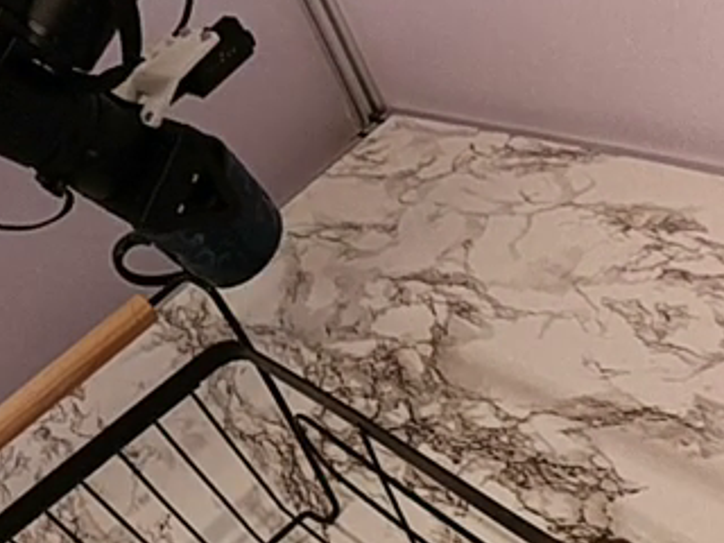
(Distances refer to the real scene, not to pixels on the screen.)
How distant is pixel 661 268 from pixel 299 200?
410 millimetres

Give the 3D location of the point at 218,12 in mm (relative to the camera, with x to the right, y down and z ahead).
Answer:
(-154, -286, 817)

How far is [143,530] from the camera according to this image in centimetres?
54.2

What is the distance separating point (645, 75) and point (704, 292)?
0.677ft

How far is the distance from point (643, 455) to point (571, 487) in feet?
0.154

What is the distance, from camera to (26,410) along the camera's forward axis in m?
0.365

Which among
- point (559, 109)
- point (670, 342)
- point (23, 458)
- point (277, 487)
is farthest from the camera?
point (559, 109)

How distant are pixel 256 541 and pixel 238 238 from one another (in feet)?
0.692

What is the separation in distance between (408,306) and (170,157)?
26.1 cm

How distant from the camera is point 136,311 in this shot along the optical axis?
1.292 ft

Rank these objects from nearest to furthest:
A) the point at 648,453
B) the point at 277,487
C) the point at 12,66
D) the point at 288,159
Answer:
1. the point at 12,66
2. the point at 648,453
3. the point at 277,487
4. the point at 288,159

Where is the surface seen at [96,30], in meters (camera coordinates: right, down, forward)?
(-0.136, -0.125, 0.373)

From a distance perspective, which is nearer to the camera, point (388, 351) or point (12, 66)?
point (12, 66)

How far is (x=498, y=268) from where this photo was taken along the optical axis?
0.622 meters

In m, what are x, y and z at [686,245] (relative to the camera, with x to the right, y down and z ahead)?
(0.245, -0.016, 0.554)

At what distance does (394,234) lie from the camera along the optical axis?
716mm

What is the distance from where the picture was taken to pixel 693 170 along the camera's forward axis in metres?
0.611

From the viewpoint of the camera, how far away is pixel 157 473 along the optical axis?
1.919 ft

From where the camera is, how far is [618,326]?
52.4 cm

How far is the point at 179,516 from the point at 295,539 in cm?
7.8

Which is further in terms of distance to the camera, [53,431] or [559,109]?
[559,109]

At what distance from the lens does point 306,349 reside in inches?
25.15
